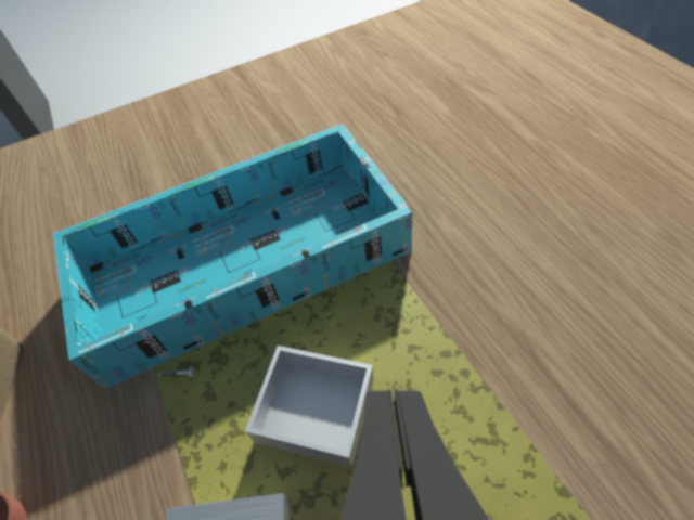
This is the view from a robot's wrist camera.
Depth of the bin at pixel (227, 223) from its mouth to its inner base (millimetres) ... 41 mm
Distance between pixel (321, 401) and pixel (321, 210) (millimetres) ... 174 mm
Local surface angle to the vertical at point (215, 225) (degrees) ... 90°
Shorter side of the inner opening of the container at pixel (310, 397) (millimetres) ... 55 mm
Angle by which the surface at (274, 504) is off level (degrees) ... 0°
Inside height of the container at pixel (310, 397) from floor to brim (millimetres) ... 20 mm
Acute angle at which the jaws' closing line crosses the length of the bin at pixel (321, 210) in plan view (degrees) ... 25°
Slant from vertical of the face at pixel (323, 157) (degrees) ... 0°
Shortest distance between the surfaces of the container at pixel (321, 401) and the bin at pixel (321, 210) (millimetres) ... 42 mm
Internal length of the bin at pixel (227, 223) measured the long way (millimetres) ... 243 mm
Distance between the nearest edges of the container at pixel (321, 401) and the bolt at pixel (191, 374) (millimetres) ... 60 mm
